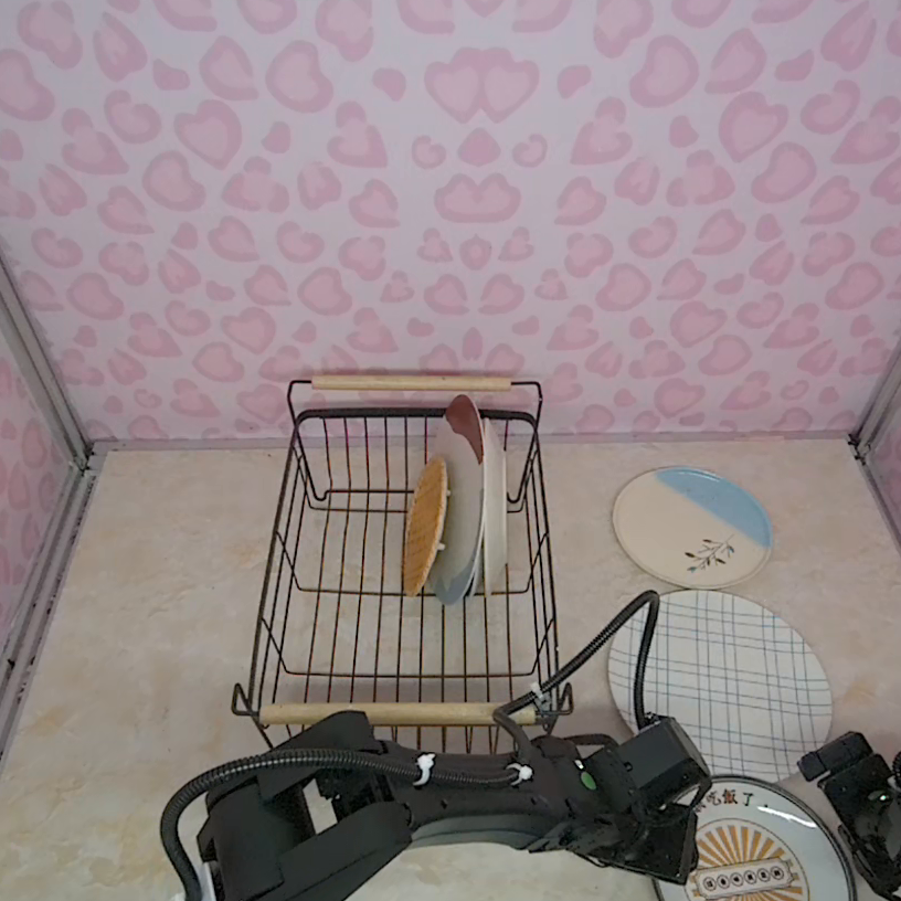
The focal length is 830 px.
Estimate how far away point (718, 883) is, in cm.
83.1
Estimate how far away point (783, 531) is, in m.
1.122
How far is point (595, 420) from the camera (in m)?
1.244
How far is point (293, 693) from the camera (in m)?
0.971
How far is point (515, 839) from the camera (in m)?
0.611
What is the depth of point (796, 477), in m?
1.194
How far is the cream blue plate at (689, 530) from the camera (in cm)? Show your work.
Opposite edges: (614, 500), (764, 559)
Physical size ≈ 21.1 cm
Size in pixels = √((764 − 614)² + (559 − 500)²) = 161 px
Distance = focal length × physical size ÷ size in pixels = 830 × 21.1 ÷ 161 = 108.8 cm
